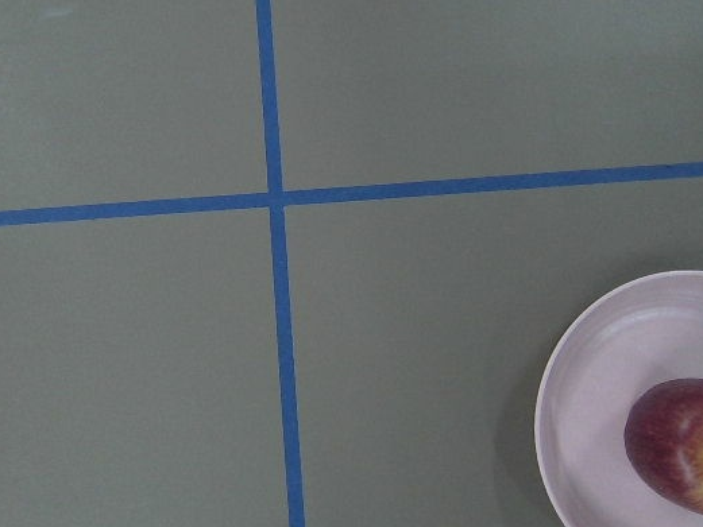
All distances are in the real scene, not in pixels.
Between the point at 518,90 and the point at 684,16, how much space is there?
131mm

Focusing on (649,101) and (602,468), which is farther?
(649,101)

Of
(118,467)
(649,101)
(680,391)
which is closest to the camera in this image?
(680,391)

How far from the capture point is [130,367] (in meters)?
0.42

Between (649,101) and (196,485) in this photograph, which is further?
(649,101)

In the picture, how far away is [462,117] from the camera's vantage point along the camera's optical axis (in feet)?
1.44

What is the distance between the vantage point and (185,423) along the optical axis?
0.41m

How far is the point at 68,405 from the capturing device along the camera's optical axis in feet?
1.35

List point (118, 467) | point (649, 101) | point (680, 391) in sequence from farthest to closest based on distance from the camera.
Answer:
1. point (649, 101)
2. point (118, 467)
3. point (680, 391)

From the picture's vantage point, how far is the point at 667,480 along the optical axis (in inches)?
14.17

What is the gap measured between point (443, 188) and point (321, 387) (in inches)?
6.28

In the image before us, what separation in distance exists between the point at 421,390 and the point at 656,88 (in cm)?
26.7

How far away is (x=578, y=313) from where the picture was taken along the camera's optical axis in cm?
42.8

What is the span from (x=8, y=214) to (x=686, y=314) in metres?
0.46

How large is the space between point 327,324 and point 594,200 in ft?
0.66

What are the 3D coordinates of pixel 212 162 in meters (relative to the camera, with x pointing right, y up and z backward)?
(-0.096, 0.070, -0.432)

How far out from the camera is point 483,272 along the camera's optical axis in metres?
0.43

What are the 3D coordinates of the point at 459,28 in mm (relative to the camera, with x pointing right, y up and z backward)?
(76, 165, -446)

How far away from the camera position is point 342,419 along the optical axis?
416mm

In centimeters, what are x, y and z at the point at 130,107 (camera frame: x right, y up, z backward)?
(-15.4, 10.9, -43.4)

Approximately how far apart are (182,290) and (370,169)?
0.502 ft

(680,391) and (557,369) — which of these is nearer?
(680,391)

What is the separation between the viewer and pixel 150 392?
0.41 metres
